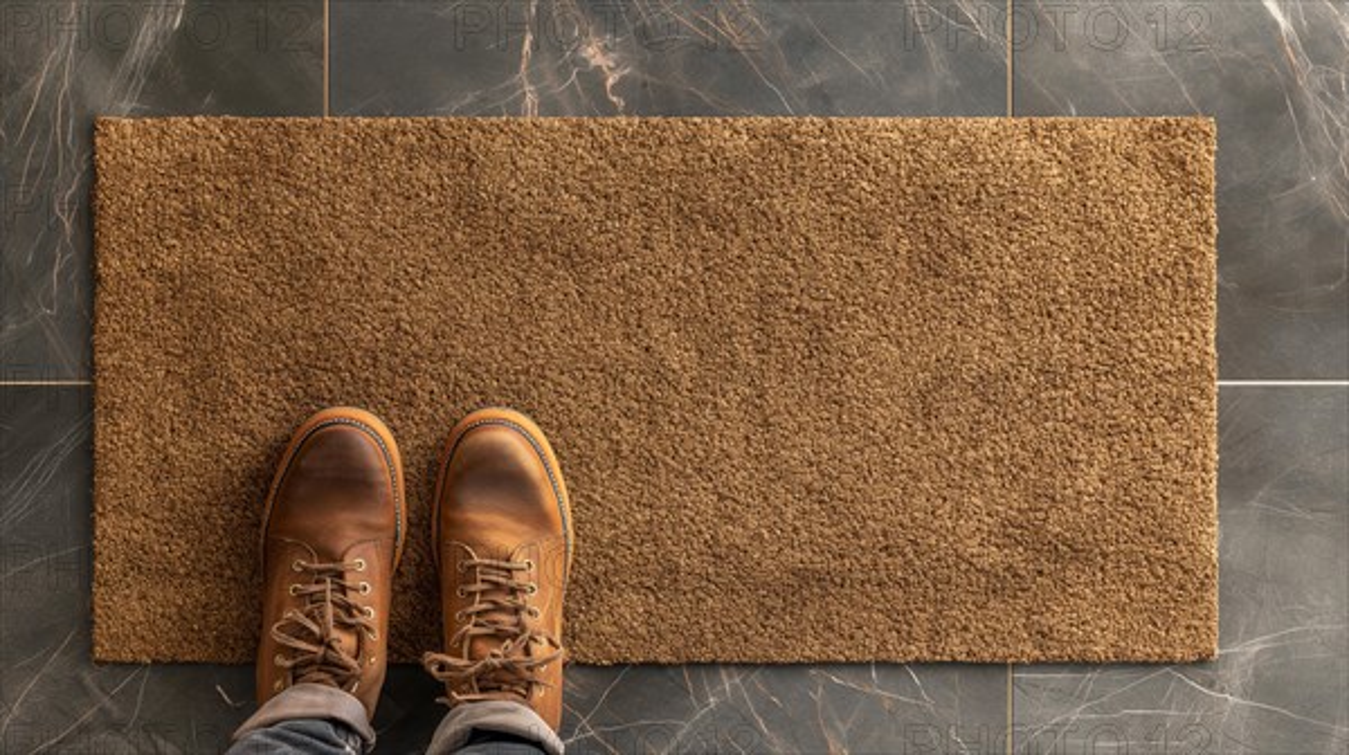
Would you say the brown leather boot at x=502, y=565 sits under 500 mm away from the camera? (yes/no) no
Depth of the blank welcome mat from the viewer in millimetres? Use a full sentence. The estimated depth of the blank welcome mat from the camera is 1134 mm.
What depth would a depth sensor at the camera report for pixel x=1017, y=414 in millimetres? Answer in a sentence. The distance between the camera and pixel x=1017, y=414 comes out to 1139 mm.
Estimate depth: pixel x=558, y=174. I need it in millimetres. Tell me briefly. Measured from the camera, pixel x=558, y=174 is 1132 mm away.
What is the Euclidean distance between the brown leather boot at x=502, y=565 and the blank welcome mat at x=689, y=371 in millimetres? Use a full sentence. The segment joining the brown leather boot at x=502, y=565 and the blank welcome mat at x=689, y=371 has a length of 212 mm.
